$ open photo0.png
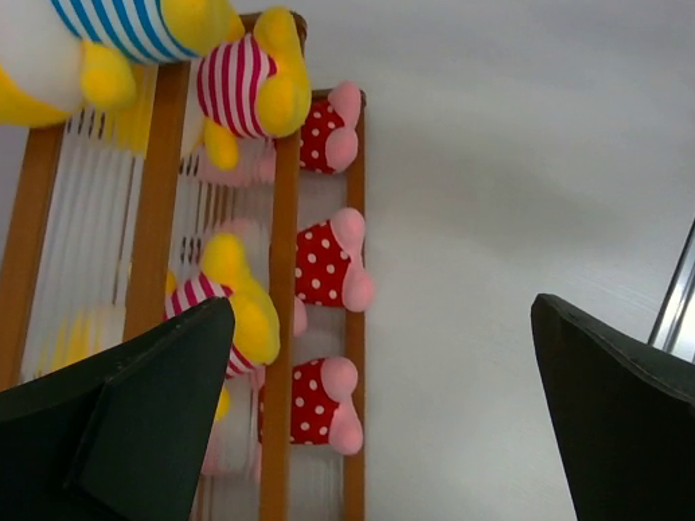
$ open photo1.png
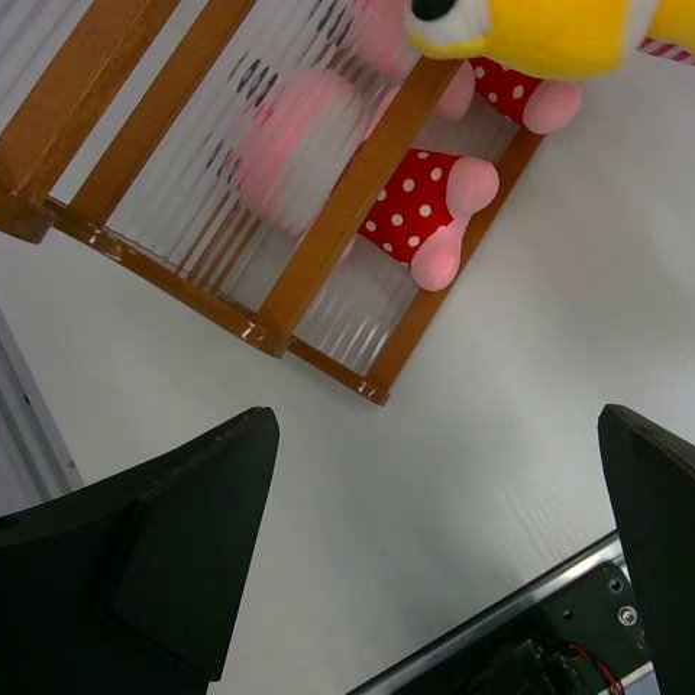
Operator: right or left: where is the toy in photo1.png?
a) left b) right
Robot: b
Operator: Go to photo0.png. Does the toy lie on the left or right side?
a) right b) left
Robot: b
